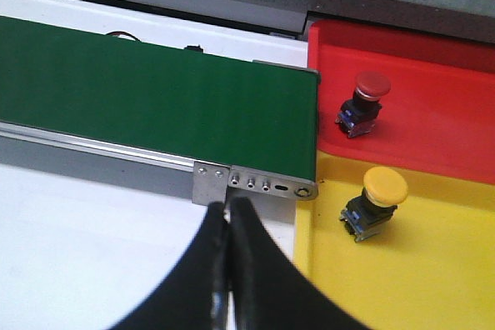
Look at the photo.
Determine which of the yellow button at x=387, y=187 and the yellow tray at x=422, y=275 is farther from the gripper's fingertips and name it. the yellow tray
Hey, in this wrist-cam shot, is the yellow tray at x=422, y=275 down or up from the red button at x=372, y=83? down
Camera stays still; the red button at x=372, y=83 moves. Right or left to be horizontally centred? left
